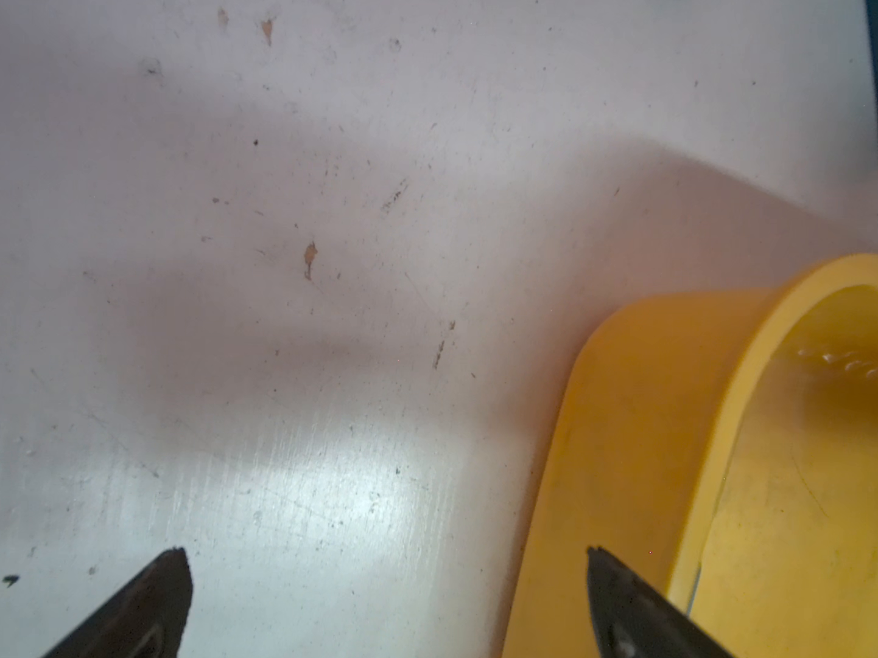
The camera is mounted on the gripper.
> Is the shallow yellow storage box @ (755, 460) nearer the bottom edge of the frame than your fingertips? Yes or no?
no
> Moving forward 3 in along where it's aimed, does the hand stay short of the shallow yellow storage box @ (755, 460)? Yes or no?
yes
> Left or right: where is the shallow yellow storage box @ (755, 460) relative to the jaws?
right
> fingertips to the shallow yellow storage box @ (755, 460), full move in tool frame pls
7.5 in to the right, then 2.2 in down, then 3.9 in forward
